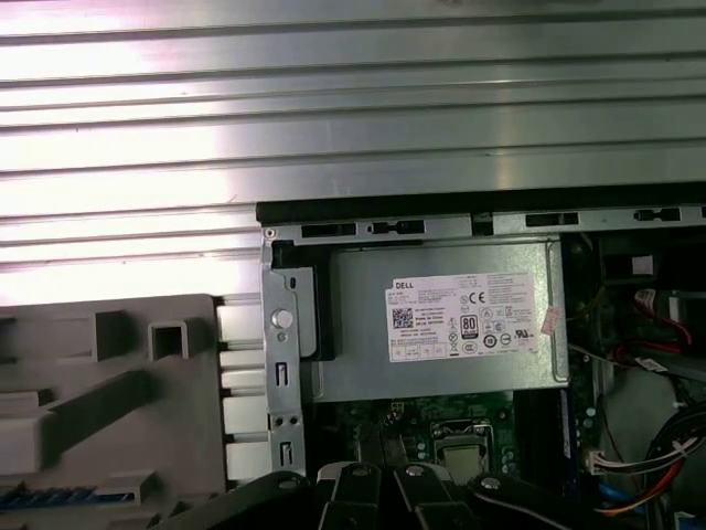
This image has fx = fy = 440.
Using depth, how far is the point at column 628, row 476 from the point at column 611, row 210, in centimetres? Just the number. 25.4
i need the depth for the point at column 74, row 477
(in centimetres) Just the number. 36.4
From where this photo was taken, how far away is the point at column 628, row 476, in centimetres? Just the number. 35.0
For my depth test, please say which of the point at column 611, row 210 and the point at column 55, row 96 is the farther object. point at column 55, row 96
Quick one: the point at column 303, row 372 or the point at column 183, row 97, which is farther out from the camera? point at column 183, row 97
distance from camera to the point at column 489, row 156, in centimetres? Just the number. 38.8
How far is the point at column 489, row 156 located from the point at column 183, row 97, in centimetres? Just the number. 27.6
